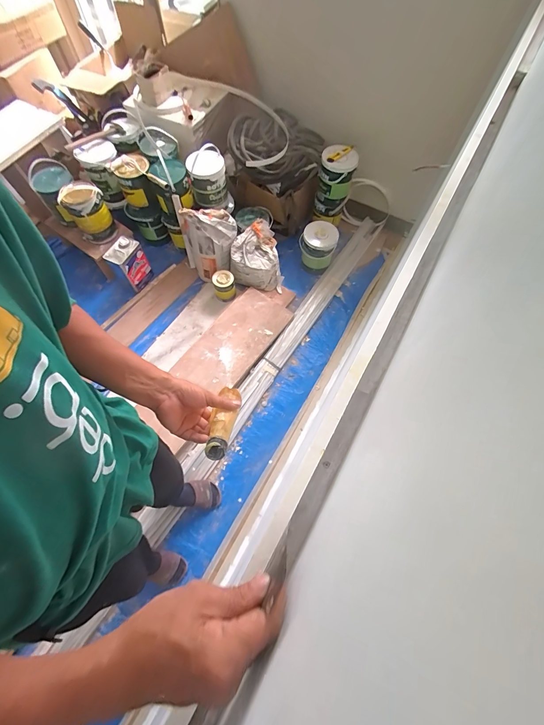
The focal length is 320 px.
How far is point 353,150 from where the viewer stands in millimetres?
1327

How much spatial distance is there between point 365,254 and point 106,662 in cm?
185.2

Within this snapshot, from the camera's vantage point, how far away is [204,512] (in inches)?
51.82

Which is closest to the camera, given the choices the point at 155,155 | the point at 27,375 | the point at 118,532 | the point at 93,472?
the point at 27,375

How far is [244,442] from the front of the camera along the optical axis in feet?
4.591

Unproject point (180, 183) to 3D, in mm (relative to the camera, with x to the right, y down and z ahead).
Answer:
(-434, -852, 1524)

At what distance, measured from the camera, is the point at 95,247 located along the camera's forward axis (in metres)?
1.632

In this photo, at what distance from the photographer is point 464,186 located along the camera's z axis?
559 millimetres

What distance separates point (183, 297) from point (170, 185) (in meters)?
0.519

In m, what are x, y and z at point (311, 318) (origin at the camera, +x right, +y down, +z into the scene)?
(0.195, -0.217, 1.595)

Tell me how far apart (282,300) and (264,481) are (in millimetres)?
918

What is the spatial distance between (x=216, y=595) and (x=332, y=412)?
214 millimetres

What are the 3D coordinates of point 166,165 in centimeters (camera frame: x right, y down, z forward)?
(-47.4, -87.9, 143.4)

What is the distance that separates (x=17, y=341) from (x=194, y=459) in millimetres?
1119

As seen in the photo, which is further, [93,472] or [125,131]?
[125,131]

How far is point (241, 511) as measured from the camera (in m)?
1.328

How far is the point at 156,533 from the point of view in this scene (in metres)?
1.235

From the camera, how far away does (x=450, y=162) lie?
115.7cm

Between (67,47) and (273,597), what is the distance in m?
2.712

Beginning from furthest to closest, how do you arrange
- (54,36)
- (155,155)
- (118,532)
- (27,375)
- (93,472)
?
(54,36) > (155,155) > (118,532) > (93,472) > (27,375)

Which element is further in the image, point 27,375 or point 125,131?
point 125,131

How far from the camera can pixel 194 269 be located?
1.751 m

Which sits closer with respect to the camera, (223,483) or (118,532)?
(118,532)
